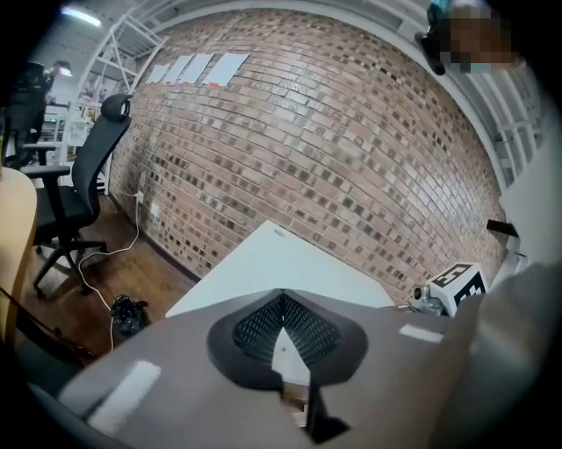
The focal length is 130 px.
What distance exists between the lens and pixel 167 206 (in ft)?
2.544

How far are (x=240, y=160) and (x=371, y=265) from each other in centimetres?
95.9

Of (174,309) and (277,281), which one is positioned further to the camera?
(277,281)

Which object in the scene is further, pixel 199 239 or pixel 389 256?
pixel 199 239

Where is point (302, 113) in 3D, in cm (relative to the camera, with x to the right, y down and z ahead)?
(11.1, -55.5, 55.0)

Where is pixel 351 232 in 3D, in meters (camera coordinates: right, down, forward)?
(0.382, 0.051, 0.659)

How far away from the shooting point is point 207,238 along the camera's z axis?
30.73 inches

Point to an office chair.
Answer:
[89, 189]

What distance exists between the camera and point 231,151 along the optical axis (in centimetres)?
63.9

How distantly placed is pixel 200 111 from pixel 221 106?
15.5 centimetres

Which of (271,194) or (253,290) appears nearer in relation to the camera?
(253,290)

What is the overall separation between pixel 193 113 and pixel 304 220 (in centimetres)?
96.5

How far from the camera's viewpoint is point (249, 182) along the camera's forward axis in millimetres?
667

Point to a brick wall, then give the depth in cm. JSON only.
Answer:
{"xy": [334, 148], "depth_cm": 57.4}

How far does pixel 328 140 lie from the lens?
1.864 ft

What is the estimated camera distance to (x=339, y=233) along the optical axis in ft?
2.194

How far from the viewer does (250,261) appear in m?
0.327

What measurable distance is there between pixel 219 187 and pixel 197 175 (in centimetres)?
18.1

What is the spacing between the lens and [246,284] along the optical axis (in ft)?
0.832
